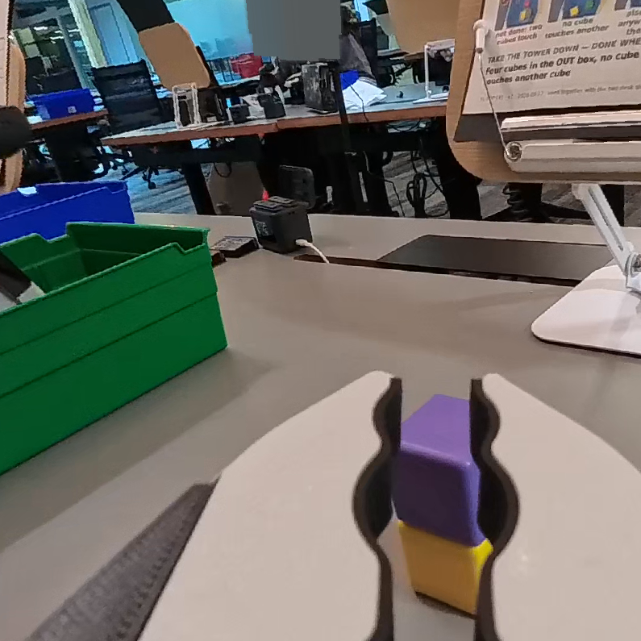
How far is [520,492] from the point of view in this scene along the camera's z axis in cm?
8.9

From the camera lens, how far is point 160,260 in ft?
1.75

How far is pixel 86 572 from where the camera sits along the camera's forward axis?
1.156ft

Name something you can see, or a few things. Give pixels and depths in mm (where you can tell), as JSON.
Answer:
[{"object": "green bin", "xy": [0, 380], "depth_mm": 462}, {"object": "purple cube", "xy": [437, 468], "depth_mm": 231}, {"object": "yellow cube", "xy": [447, 573], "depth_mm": 251}, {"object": "blue bin", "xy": [50, 205]}]

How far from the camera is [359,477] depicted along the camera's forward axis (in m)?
0.10

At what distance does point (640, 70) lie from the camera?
36.8cm
